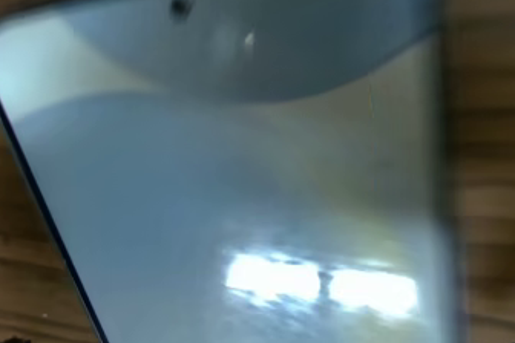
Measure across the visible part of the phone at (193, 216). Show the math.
Real size ≈ 8.4 cm
Edge pixels: (50, 226), (446, 200)
Size in pixels = √((446 - 50)² + (226 - 200)²) = 397 px
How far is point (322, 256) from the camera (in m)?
0.107
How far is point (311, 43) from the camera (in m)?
0.088
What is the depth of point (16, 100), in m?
0.096
